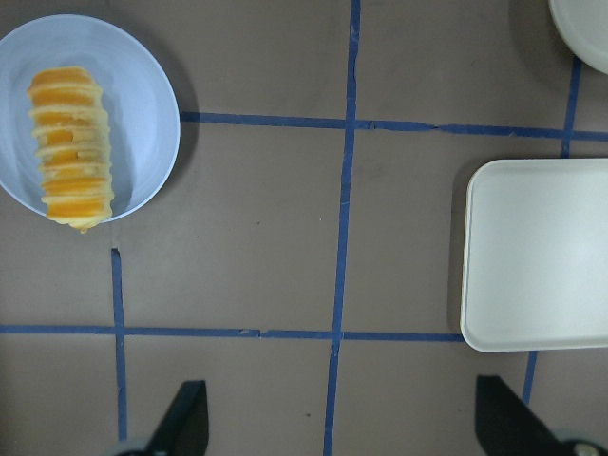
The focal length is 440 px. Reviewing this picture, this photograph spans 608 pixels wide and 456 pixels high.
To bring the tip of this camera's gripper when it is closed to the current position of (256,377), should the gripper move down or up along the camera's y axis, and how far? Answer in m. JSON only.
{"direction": "down", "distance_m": 0.119}

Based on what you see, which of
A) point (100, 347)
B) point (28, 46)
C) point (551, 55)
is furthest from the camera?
point (100, 347)

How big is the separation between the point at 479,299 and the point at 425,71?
26.2cm

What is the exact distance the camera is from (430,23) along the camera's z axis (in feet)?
1.471

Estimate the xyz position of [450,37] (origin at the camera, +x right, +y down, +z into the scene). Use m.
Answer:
(0.145, -0.194, 0.452)

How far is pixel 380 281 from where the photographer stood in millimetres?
499

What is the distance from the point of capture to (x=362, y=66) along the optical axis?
1.488 ft

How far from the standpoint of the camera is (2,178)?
0.438 metres

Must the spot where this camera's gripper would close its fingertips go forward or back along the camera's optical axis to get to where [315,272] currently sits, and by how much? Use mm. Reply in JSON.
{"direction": "forward", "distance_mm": 334}

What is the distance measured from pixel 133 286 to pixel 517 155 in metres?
0.446

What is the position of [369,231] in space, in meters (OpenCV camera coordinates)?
(0.066, 0.007, 0.487)

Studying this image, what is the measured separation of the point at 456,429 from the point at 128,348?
40.6 cm

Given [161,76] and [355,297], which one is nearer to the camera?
[161,76]

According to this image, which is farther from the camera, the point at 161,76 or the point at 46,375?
the point at 46,375

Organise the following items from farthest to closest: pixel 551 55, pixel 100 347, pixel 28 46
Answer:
pixel 100 347
pixel 551 55
pixel 28 46

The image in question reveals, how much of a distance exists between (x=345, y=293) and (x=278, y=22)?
29.6cm

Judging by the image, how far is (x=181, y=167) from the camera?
466 millimetres

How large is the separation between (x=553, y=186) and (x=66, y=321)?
22.14 inches

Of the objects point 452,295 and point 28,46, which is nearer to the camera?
point 28,46

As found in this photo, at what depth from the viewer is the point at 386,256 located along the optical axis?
0.494 meters

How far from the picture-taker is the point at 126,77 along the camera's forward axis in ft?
1.455

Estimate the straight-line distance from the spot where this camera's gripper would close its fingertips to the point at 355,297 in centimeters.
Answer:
34.5

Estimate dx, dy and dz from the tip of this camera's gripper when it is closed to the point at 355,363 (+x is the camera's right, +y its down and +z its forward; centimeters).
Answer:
(4.3, 10.3, 35.7)

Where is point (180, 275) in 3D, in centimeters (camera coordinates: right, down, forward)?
(-14.3, 5.6, 48.7)

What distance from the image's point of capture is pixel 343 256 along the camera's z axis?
49.1 centimetres

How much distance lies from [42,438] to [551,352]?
24.24 inches

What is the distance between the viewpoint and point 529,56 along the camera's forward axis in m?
0.460
